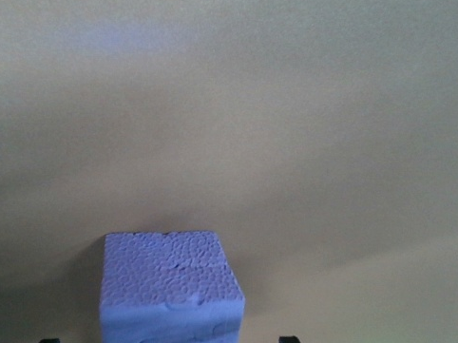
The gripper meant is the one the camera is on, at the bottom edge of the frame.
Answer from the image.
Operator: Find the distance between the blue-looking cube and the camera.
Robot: The camera is 5.7 inches from the blue-looking cube.
